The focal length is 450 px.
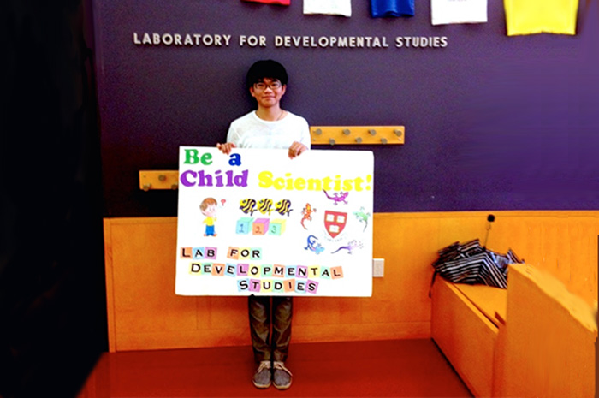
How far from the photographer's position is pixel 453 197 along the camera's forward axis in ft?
7.57

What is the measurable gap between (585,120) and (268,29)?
161cm

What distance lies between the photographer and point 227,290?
189 cm

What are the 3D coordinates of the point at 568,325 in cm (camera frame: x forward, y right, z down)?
(115, 68, 32)

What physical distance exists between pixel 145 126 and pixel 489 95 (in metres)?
1.67

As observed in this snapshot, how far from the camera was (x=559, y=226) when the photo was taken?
2.34 metres

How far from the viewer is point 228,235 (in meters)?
1.89

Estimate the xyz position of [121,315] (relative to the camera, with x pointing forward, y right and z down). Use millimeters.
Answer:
(2238, -881, 575)

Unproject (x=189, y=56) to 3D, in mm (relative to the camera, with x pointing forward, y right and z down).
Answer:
(2104, -510, -663)

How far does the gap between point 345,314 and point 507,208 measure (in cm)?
100

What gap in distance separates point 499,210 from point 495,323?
773mm

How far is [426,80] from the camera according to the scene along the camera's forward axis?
222 cm

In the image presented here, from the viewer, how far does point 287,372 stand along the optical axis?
199 cm

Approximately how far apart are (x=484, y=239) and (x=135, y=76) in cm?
189

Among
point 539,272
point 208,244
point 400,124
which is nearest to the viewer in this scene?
point 539,272

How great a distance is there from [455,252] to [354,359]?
0.72 m

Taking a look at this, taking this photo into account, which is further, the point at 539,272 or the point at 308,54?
the point at 308,54

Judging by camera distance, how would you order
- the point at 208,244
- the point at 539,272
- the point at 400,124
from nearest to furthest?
the point at 539,272 < the point at 208,244 < the point at 400,124

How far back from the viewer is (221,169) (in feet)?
6.15

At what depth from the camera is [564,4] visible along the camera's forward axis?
2.18 m

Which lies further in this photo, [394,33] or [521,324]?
[394,33]

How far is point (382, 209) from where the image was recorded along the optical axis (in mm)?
2293
